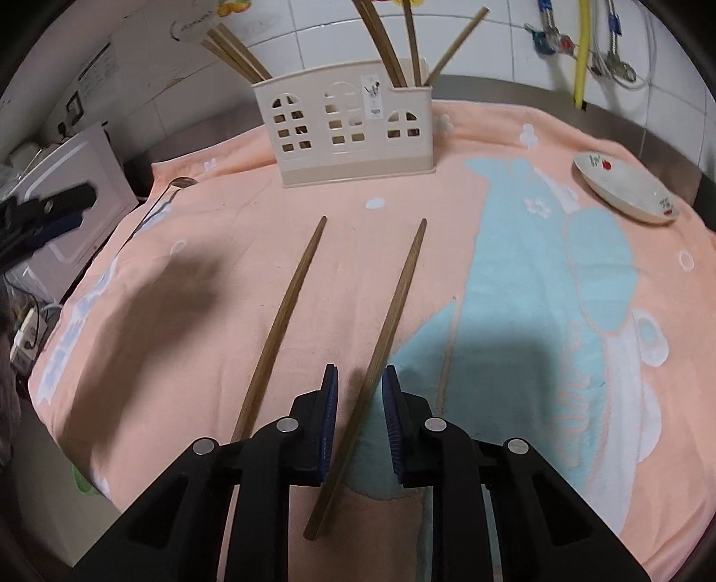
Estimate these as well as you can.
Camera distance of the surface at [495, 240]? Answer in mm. ~203 millimeters
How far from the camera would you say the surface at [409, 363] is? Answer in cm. ~14.8 centimeters
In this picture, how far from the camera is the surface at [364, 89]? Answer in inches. ~8.6 inches
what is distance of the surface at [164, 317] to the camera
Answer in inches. ~7.9 inches
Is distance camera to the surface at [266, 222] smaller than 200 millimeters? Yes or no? No
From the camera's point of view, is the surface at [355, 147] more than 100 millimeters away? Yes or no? Yes
